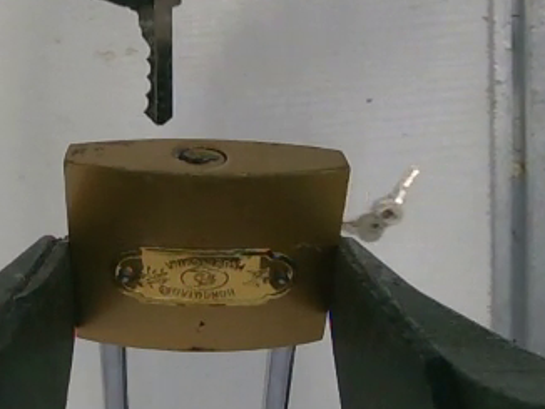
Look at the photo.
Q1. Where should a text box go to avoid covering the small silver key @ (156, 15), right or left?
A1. right

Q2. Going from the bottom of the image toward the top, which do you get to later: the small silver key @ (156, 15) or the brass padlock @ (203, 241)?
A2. the small silver key

